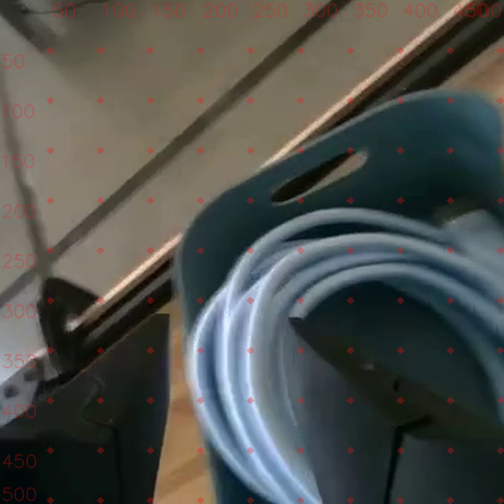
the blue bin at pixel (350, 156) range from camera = 22.4 cm
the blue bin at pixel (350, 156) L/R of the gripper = right
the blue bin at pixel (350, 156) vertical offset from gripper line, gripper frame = 2.6 cm up
